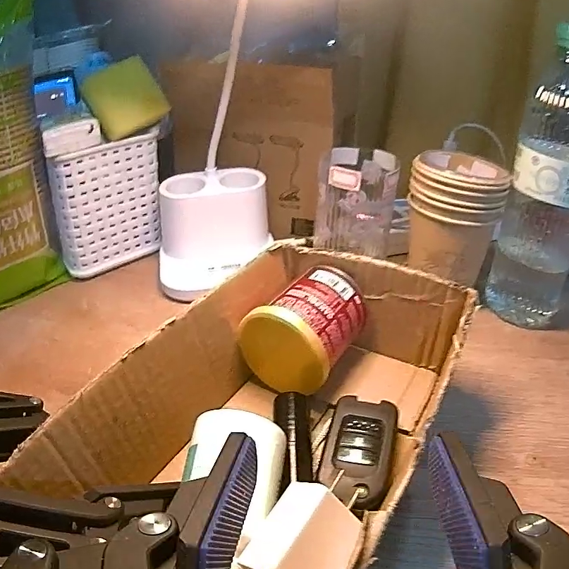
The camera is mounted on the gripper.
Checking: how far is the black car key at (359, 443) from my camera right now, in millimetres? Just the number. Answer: 209
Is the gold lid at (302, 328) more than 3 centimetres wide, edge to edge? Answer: yes
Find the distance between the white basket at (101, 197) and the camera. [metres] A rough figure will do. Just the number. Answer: 0.31
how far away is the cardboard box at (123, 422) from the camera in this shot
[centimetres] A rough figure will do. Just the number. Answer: 18
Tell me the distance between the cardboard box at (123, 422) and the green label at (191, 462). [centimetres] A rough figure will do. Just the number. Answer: 5
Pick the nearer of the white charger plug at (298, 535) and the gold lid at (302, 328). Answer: white charger plug
